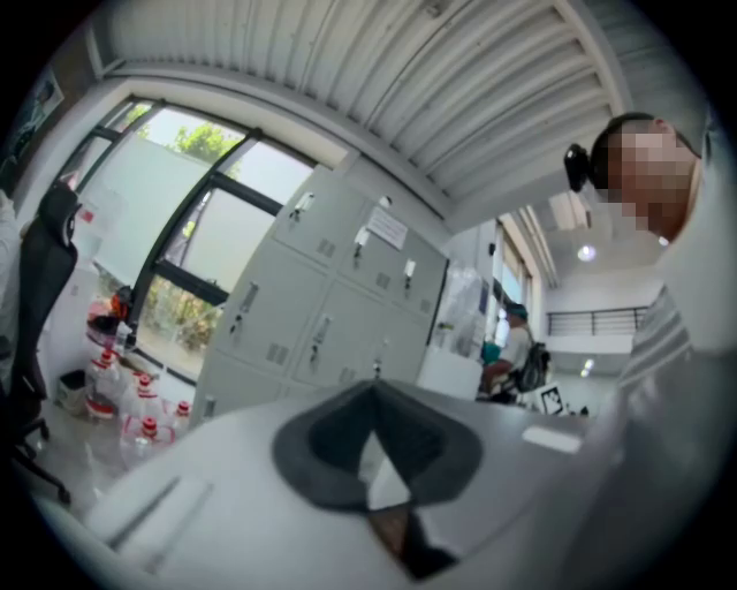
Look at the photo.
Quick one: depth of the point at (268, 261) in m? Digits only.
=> 0.581
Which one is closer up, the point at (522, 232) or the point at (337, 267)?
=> point at (337, 267)
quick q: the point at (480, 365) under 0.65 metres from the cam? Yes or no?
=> no
